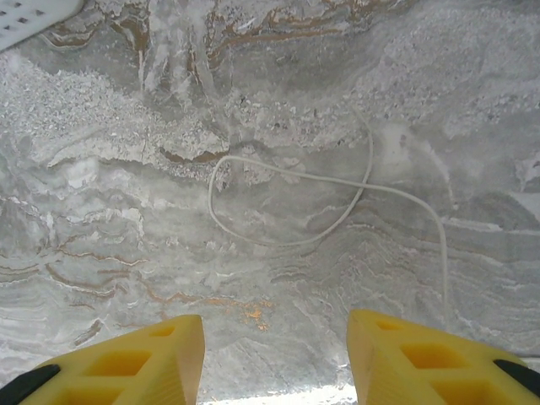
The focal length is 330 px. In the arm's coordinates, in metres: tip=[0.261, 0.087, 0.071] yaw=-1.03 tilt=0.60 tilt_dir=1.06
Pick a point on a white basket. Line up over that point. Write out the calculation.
White basket: pixel (23, 17)
Where the gripper would land: (315, 289)
Offset right in the image ≈ -0.148 m
Offset up in the image ≈ 0.142 m
Image right, in the arm's axes = (cos(yaw), sin(yaw)) = (cos(-1.03), sin(-1.03)) = (0.515, -0.857)
Image up, in the arm's axes = (-sin(yaw), cos(yaw)) = (0.857, 0.515)
Move = offset right × image right + offset up × image up = -0.148 × (0.515, -0.857) + 0.142 × (0.857, 0.515) = (0.045, 0.200) m
Goal = tip + move = (0.261, 0.087) + (0.045, 0.200) = (0.306, 0.287) m
Distance to move = √(0.045² + 0.200²) = 0.205 m
Lined up to begin with (within 0.02 m)? 0.205 ≥ 0.02, so no
